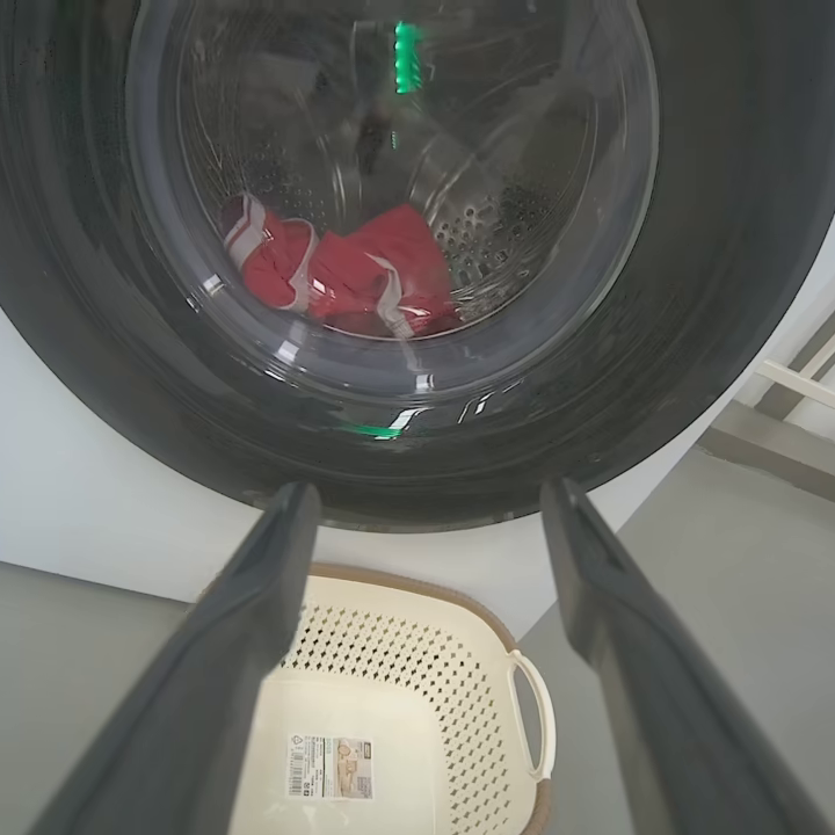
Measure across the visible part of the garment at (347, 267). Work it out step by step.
Real size ≈ 17.0 cm
Endpoints: (232, 259), (447, 275)
Apparent size = √((447 - 232)² + (275 - 259)²) = 216 px
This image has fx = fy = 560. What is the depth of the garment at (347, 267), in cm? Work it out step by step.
Distance = focal length × real size / apparent size = 560 × 17.0 / 216 = 44.1 cm
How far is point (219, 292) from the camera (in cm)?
38.8
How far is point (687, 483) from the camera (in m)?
1.188
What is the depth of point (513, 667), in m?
0.505
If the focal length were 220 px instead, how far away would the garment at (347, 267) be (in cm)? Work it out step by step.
Distance = focal length × real size / apparent size = 220 × 17.0 / 216 = 17.3 cm
